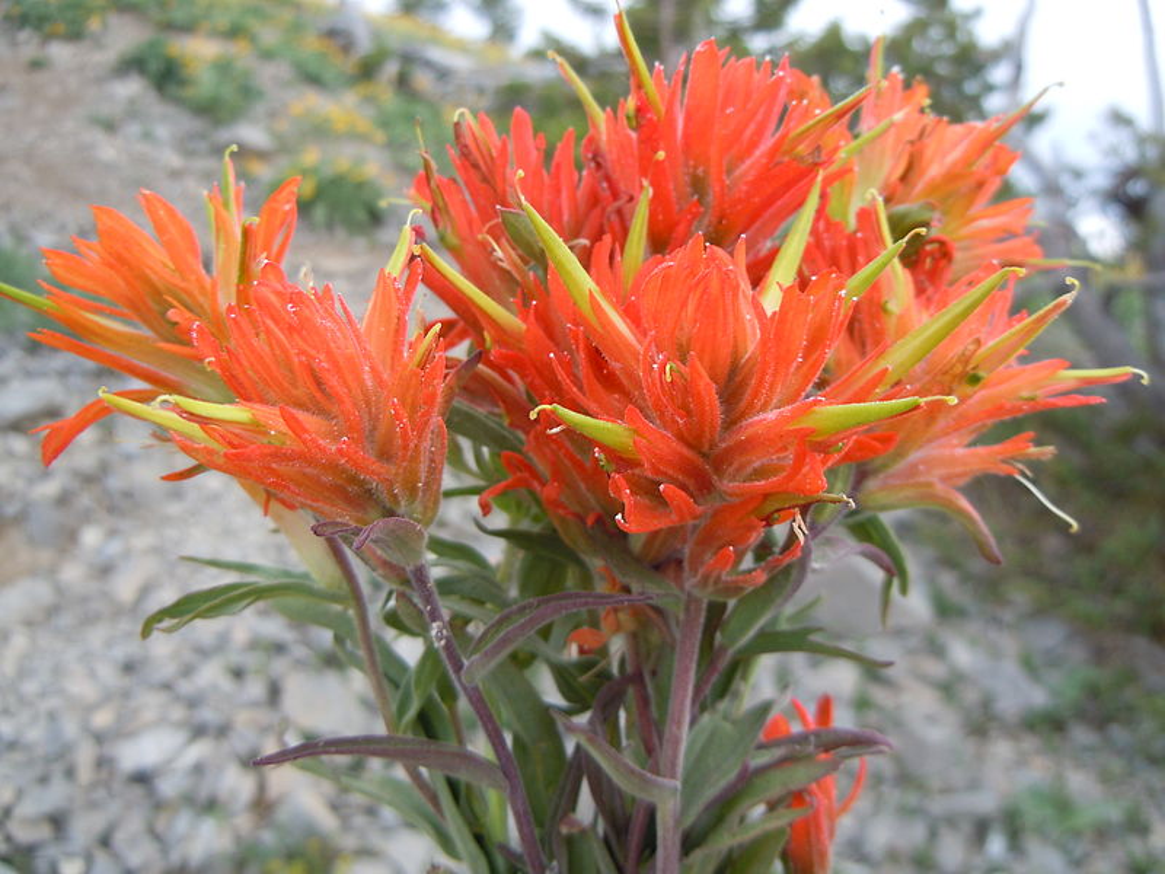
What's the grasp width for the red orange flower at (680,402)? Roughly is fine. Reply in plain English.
The red orange flower at (680,402) is approximately 6 cm in width.
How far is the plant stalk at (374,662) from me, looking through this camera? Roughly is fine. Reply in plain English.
Relative to the camera, the plant stalk at (374,662) sits at a depth of 23 cm.
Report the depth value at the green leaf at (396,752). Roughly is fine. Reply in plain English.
The z-distance from the camera to the green leaf at (396,752) is 21 cm.
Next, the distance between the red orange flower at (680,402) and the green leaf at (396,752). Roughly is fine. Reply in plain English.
Taking depth into account, the red orange flower at (680,402) and the green leaf at (396,752) are 8 cm apart.
